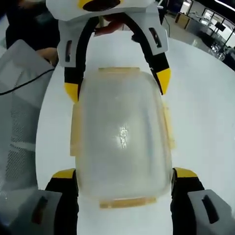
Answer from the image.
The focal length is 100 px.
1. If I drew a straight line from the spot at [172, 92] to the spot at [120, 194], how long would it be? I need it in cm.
About 24 cm
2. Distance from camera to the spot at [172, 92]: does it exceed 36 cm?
No
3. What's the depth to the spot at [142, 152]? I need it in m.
About 0.13 m
